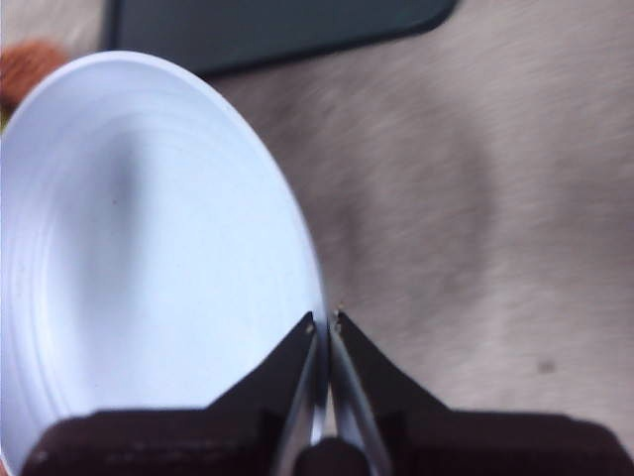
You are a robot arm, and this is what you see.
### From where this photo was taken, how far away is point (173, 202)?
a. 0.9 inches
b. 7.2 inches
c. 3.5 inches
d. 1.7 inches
b

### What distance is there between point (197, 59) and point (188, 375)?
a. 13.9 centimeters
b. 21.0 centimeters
b

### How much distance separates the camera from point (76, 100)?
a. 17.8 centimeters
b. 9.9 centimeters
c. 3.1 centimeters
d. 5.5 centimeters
a

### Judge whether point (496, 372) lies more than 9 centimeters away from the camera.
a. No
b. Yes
b

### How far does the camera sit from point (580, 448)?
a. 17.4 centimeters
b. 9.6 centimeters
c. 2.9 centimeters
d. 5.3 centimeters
d

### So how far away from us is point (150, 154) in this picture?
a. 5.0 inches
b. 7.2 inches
b

